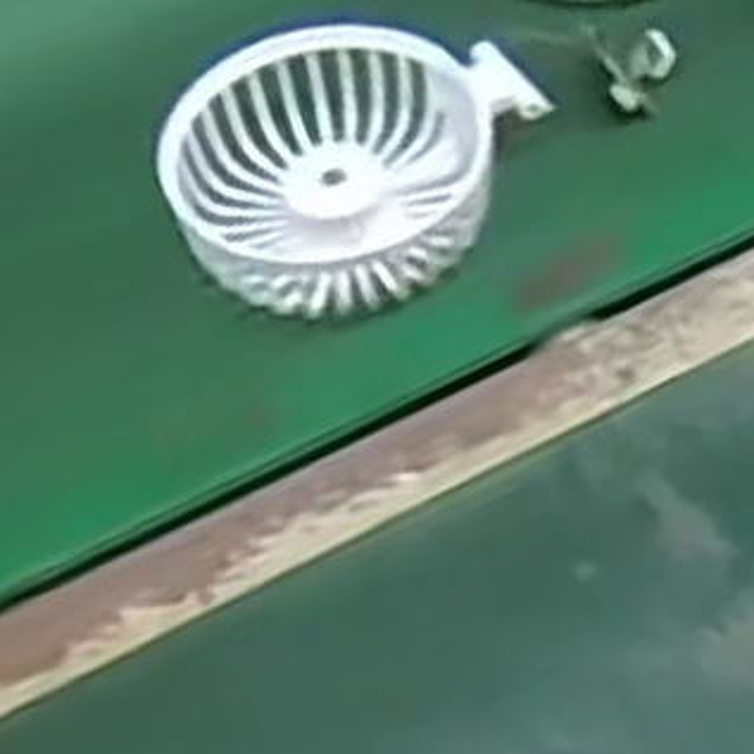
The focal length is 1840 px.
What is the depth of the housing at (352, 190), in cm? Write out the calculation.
Opposite edges: (168, 113), (550, 111)
Actual span ≈ 10.7 cm
Span in the image = √((550 - 168)² + (113 - 111)²) = 382 px
Depth = focal length · actual span / span in the image = 1840 · 10.7 / 382 = 51.5 cm
